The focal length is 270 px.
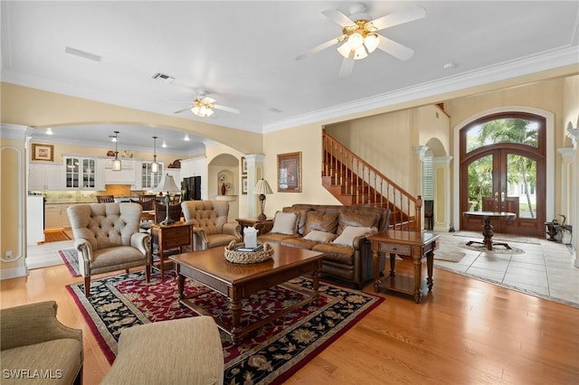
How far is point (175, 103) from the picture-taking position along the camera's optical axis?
5.04m

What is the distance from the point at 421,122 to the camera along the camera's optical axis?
6.32 meters

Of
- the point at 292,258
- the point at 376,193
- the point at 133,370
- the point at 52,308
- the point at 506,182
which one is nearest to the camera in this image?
the point at 133,370

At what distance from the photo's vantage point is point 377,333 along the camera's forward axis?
241cm

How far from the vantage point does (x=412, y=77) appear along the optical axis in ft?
12.9

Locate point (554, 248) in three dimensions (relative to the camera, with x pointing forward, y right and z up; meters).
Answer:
(5.81, 5.65, -1.19)

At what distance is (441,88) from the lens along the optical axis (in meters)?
4.11

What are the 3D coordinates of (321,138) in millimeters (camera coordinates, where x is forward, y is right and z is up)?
(5770, 681, 1141)

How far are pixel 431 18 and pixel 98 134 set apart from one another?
842 cm

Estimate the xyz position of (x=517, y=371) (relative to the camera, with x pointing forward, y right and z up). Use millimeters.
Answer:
(1929, 1619, -1273)

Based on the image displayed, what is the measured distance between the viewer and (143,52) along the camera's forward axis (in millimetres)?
3186

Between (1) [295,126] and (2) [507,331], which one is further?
(1) [295,126]

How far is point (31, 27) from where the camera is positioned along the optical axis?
269 centimetres

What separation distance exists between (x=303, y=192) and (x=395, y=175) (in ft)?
7.13

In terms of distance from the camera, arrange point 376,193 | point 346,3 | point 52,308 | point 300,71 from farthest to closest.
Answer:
point 376,193
point 300,71
point 346,3
point 52,308

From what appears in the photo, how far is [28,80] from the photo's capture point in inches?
150

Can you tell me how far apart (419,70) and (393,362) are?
353cm

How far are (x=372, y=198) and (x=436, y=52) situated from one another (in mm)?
3324

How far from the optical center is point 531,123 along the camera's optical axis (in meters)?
7.36

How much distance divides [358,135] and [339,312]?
4986 millimetres

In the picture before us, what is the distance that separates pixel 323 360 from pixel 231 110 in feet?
11.9

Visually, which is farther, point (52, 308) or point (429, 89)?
point (429, 89)

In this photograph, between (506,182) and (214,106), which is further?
(506,182)
